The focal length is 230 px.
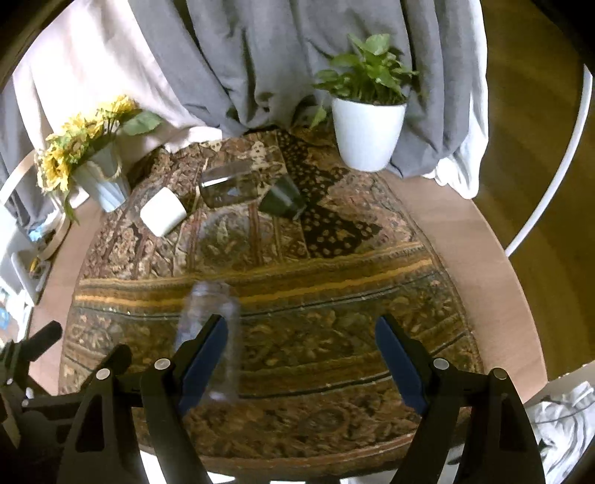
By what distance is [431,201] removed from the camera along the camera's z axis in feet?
1.230

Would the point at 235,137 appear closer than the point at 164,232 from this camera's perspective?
No

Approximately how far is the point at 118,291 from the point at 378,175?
0.528 metres

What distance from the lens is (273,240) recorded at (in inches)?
13.17

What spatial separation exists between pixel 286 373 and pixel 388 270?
0.606 feet

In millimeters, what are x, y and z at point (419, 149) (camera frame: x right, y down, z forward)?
(232, -206, 369)

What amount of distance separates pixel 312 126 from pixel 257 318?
32.6 centimetres

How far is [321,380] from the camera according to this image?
8.52 inches

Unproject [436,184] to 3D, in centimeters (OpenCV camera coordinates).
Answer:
(29.0, -15.1, 40.9)

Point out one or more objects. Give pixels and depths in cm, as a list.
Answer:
- round wooden table [480, 261]: 28.9 cm
- paisley cloth [335, 298]: 27.4 cm
- white pot [366, 127]: 33.6 cm

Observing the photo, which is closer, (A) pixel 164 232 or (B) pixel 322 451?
(B) pixel 322 451

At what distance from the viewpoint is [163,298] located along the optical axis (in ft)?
0.929

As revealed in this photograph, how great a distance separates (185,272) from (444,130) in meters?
0.511

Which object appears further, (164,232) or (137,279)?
(164,232)

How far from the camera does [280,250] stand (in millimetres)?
323

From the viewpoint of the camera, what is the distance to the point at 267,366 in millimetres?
229

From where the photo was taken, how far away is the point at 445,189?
40.0 centimetres

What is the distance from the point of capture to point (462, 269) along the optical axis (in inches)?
11.14
